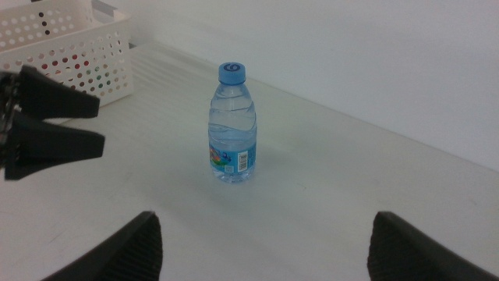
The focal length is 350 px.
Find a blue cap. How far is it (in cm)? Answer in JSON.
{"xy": [231, 70], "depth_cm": 40.5}
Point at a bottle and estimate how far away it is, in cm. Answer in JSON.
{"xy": [232, 115], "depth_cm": 42.7}
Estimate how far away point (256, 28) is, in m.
0.683
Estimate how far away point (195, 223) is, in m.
0.440
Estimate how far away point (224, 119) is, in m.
0.429
